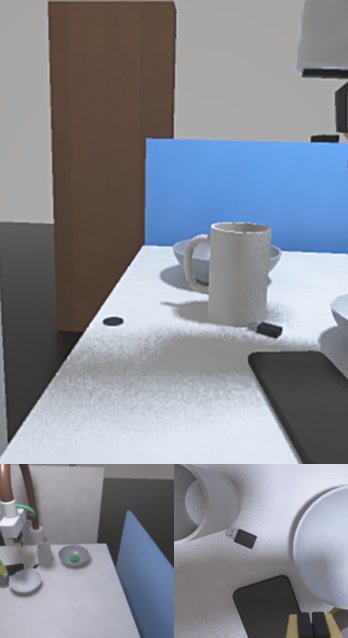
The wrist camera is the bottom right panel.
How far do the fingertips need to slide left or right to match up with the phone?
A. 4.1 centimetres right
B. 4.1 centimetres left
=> B. 4.1 centimetres left
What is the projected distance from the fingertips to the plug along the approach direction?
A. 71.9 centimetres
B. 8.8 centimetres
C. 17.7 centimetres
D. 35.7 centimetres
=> C. 17.7 centimetres
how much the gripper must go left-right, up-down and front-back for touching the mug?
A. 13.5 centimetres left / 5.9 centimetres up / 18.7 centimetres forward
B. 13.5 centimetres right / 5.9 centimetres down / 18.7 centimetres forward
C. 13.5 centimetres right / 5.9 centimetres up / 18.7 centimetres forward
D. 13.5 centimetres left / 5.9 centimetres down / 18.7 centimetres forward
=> A. 13.5 centimetres left / 5.9 centimetres up / 18.7 centimetres forward
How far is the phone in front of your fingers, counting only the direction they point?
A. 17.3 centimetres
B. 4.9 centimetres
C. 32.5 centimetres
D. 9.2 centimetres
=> A. 17.3 centimetres
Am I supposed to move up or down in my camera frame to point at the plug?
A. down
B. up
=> B. up
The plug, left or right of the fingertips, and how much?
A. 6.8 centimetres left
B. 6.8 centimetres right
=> A. 6.8 centimetres left
